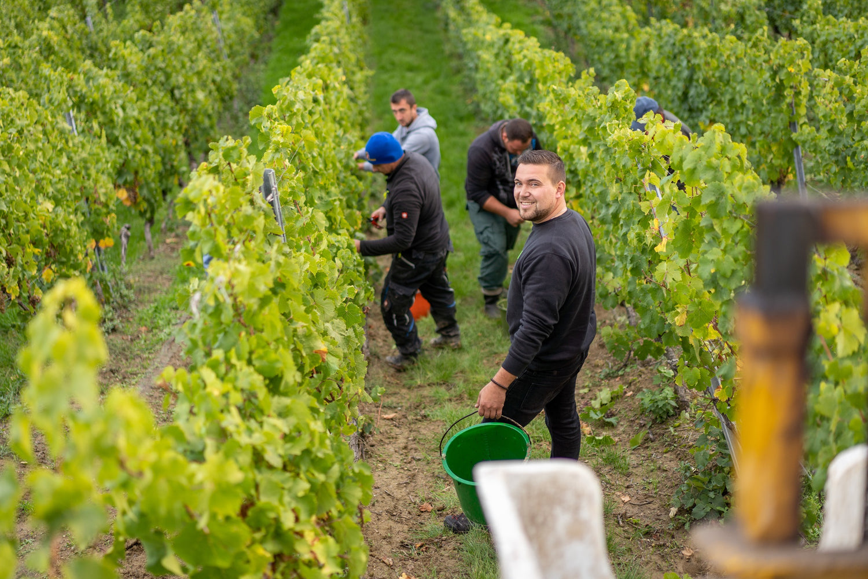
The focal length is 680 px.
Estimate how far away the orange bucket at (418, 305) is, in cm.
620.3
